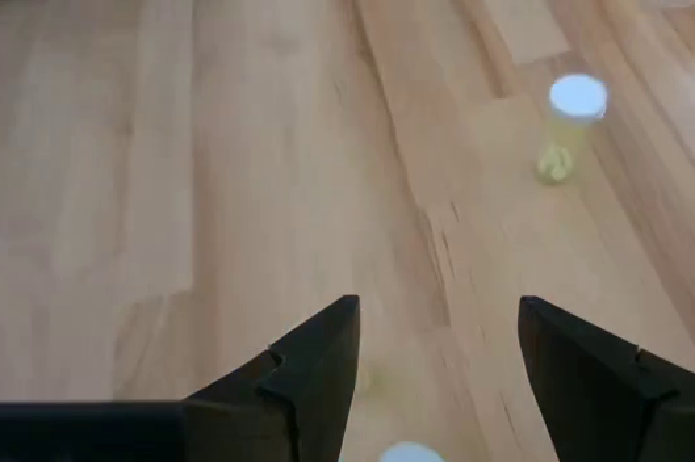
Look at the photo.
### What would it take, sideways and vertically, for the arm to point at the white cap @ (578,100)?
right by 7.1 cm and up by 4.6 cm

### Determine the axial distance between the fingertips and the white cap @ (578,100).
roughly 11.5 cm

